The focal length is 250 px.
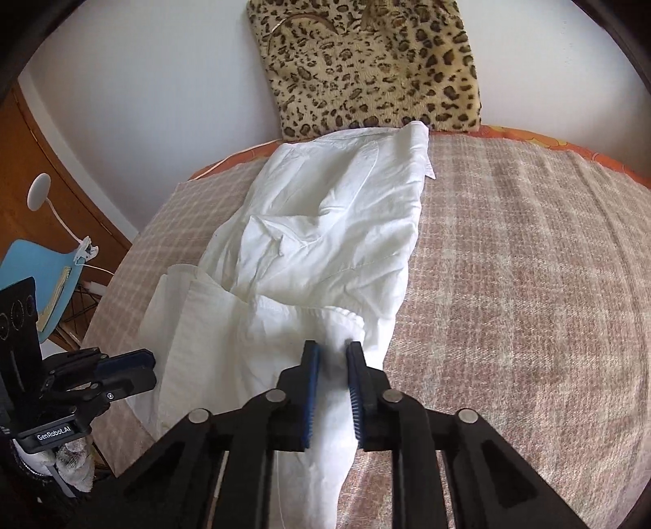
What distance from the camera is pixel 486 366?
132 millimetres

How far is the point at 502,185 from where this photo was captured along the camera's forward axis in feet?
0.68

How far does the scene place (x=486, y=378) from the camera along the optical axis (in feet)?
0.42

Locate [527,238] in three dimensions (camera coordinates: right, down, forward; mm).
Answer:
(175, -39, 166)

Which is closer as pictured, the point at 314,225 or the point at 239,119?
the point at 314,225

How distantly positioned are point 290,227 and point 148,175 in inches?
42.92

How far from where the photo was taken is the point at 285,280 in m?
0.18

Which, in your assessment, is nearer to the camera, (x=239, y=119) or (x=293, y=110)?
(x=293, y=110)

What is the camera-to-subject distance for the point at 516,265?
160mm

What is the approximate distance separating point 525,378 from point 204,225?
42.6 cm

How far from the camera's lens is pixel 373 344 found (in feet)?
0.44

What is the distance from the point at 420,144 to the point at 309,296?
204 mm

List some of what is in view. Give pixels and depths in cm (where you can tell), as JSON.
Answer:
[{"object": "wooden door", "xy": [24, 171]}, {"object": "shirt", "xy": [325, 228], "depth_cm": 19.0}, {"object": "white lamp", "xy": [39, 197]}, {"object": "blue chair", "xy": [49, 276]}]

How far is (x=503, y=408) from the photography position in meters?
0.11

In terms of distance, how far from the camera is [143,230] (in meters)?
0.49

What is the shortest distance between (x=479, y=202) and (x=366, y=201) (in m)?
0.12

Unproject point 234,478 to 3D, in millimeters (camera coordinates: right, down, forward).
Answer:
(-22, 46, 42)

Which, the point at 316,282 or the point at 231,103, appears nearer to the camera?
the point at 316,282
